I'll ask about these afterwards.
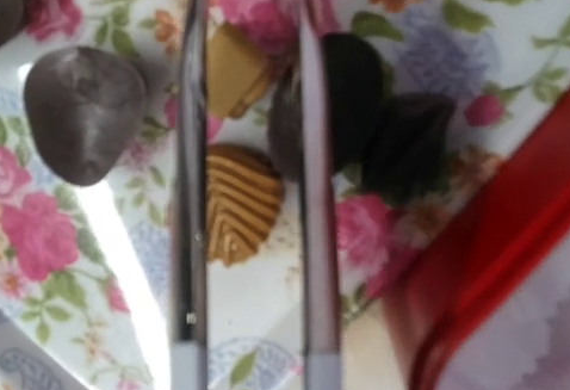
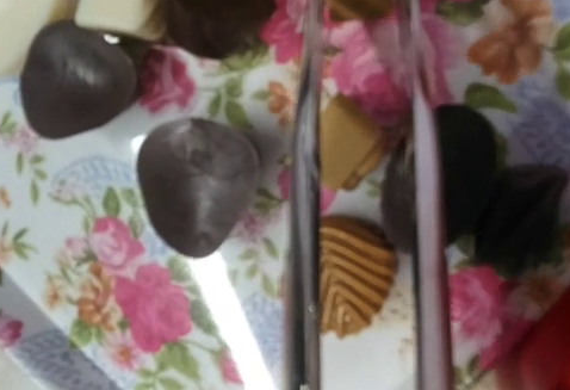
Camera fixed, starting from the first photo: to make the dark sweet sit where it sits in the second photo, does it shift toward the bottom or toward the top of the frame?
toward the bottom
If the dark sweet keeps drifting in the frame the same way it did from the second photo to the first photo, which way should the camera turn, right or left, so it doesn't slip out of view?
left
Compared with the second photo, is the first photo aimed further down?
yes
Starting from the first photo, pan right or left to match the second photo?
left
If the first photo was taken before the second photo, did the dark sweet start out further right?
no
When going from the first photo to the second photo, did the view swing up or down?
up
